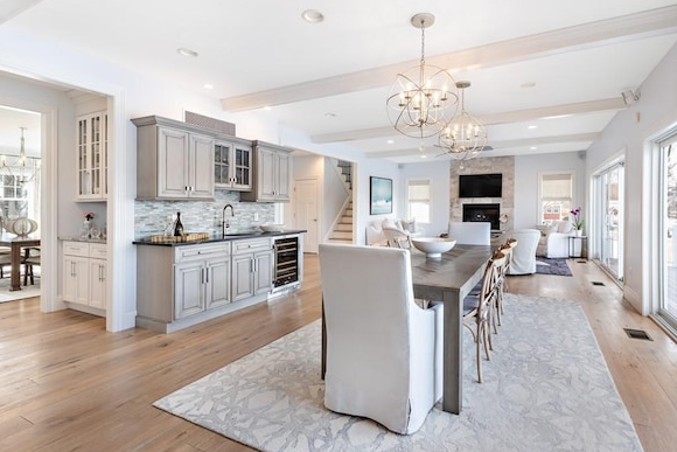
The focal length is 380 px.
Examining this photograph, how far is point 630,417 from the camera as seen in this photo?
2.17m

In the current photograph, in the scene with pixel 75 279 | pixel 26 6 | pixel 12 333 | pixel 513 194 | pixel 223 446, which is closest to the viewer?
pixel 223 446

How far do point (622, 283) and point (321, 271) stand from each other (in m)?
5.53

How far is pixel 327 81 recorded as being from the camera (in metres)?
4.25

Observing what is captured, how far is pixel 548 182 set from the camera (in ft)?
33.4

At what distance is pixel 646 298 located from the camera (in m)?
4.22

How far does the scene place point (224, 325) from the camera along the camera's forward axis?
4.01m

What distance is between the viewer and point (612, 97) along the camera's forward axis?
495 cm

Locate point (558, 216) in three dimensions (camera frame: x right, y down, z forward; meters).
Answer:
(5.89, -0.25, 10.10)

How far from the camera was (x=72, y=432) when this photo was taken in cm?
207

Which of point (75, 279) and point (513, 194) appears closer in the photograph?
point (75, 279)

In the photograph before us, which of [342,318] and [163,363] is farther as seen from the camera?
[163,363]

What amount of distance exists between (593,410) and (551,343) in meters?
1.17

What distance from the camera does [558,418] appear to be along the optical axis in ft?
7.09

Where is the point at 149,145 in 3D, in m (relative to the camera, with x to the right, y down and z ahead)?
(-1.94, -0.83, 3.93)

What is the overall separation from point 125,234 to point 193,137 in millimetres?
1265

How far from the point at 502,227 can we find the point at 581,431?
9273 mm

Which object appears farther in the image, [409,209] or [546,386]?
[409,209]

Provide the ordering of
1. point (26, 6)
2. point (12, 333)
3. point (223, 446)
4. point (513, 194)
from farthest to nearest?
1. point (513, 194)
2. point (12, 333)
3. point (26, 6)
4. point (223, 446)

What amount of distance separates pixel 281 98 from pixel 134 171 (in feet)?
6.08

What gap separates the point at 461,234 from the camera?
17.6 ft

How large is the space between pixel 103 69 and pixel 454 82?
362 cm

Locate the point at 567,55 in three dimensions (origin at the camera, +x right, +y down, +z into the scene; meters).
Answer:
(2.20, -1.63, 3.63)
